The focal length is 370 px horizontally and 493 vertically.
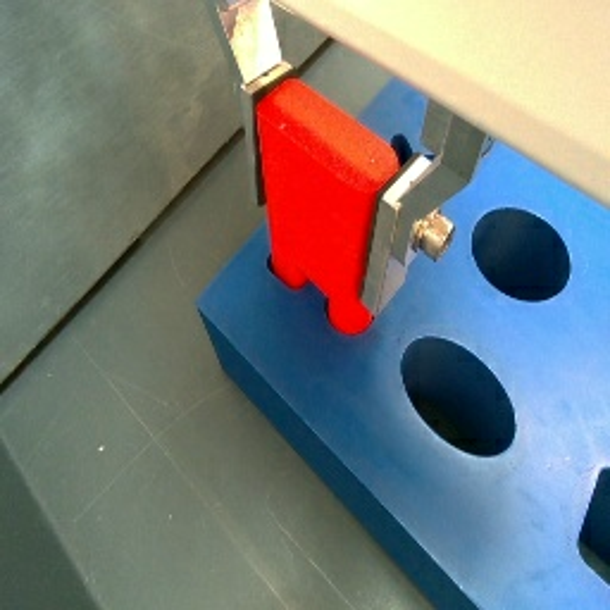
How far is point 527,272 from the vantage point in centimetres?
19.7

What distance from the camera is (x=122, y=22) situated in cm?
24.5

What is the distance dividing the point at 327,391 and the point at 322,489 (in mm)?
52

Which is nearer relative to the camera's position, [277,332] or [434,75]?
[434,75]

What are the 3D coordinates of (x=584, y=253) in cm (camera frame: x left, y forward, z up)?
(-13.1, 16.8, 1.8)

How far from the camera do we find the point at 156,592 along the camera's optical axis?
16.9cm

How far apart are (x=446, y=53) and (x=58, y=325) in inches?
9.69

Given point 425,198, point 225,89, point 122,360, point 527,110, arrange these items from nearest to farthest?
point 527,110 → point 425,198 → point 122,360 → point 225,89

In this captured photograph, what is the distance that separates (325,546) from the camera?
17.1 centimetres

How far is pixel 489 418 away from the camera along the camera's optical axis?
0.159 meters

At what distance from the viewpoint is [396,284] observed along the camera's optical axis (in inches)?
5.05

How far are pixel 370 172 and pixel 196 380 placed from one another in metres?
0.143

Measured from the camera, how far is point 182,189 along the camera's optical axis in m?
0.268

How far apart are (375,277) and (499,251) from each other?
116 millimetres

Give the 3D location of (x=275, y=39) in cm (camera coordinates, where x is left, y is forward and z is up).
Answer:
(0.8, 12.9, 7.0)

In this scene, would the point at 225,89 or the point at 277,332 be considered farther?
the point at 225,89

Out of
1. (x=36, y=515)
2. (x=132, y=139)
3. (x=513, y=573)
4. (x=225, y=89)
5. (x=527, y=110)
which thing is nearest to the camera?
(x=527, y=110)

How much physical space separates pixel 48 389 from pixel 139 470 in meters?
0.074

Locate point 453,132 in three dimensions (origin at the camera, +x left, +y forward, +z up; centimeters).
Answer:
(-3.6, 8.6, 3.1)

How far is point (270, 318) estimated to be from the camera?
0.550ft

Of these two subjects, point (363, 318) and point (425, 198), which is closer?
point (425, 198)

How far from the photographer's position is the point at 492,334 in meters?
0.155

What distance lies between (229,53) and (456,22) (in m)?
0.083
